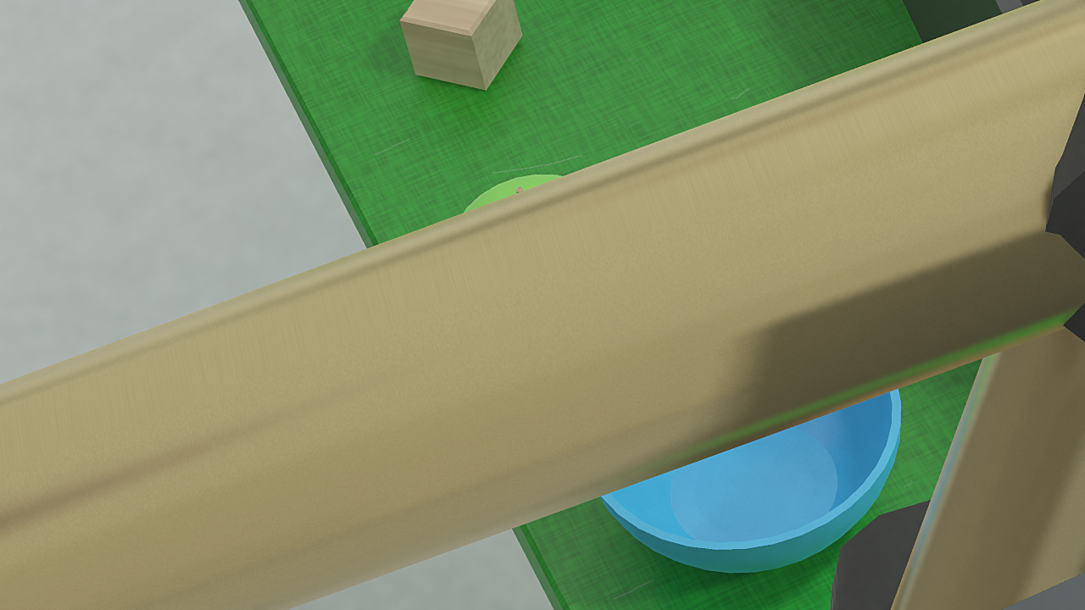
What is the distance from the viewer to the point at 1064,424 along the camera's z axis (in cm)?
56.7

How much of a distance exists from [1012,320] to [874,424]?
1.573ft

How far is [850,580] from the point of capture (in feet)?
2.314

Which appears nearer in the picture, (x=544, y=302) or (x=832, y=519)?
(x=544, y=302)

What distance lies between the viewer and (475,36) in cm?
114.4

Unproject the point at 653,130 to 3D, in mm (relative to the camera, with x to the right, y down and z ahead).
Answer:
(44, -69, 1132)

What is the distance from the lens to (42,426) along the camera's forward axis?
516 millimetres

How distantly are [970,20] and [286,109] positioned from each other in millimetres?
1596

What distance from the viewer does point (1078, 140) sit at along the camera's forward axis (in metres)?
0.495

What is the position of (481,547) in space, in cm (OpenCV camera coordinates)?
(-4.7, 18.7, 220.3)

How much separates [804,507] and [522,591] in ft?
3.909

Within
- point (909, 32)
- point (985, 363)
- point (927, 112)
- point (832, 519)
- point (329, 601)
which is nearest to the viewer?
point (927, 112)

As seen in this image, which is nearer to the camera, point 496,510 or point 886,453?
point 496,510

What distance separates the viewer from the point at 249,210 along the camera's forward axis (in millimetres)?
2495

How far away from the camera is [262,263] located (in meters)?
2.450

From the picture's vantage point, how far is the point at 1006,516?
596 mm

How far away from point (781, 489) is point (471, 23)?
10.03 inches
